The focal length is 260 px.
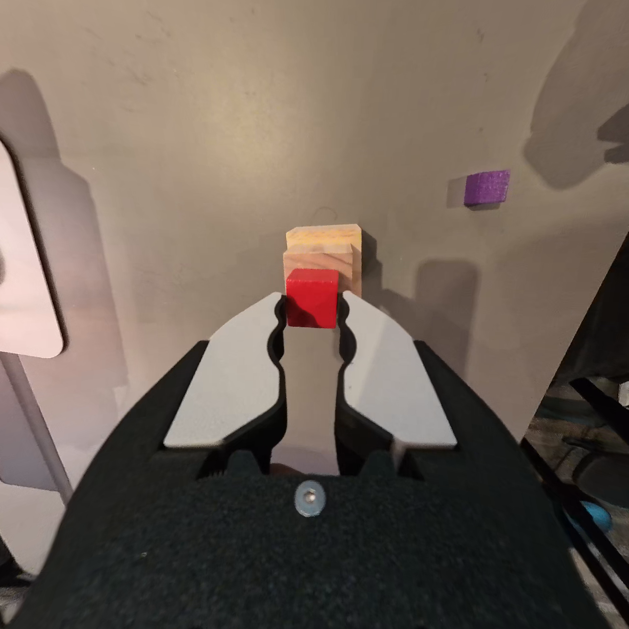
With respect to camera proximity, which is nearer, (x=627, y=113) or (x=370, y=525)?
(x=370, y=525)

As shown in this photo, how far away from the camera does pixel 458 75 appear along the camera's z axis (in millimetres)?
178

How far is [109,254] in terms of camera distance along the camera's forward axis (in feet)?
0.821

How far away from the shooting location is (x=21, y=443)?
36.7 cm

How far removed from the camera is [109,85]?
19.8 centimetres

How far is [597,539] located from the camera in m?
0.479

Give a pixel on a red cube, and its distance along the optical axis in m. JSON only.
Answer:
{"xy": [312, 302], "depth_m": 0.130}

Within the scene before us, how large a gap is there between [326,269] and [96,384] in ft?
1.089

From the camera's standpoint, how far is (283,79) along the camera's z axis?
0.616ft

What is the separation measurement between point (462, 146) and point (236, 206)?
0.180 metres

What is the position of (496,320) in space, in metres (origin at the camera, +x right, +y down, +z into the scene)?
(0.165, 0.006, 0.240)

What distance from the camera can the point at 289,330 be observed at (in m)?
0.264

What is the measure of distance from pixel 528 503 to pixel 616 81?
0.889ft

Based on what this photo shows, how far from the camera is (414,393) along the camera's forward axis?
0.074m

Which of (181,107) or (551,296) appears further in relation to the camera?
(551,296)

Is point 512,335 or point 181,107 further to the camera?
point 512,335

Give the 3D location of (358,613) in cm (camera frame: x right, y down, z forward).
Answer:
(0.6, 4.2, 3.7)

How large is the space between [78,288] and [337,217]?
26.7 cm
